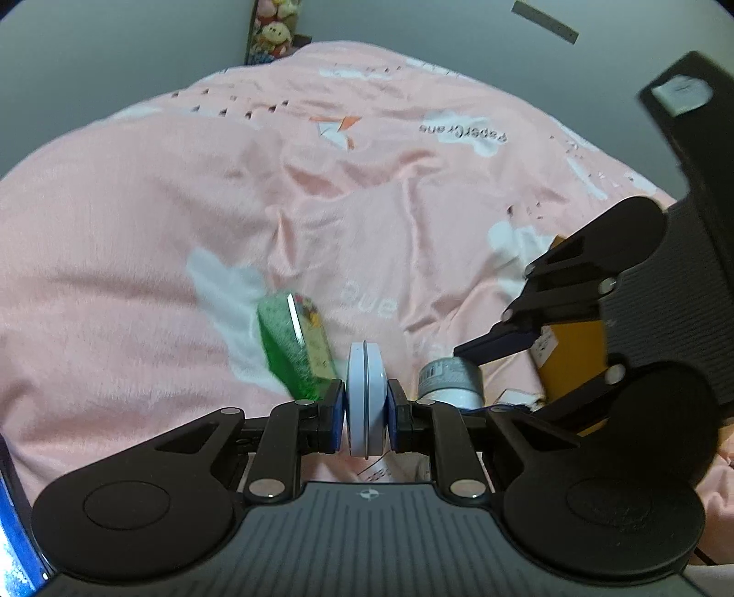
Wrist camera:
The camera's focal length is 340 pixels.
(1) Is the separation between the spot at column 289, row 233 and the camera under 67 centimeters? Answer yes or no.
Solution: yes
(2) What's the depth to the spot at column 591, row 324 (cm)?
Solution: That's 23 centimeters.
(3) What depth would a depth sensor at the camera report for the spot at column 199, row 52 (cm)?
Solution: About 119 centimeters from the camera.
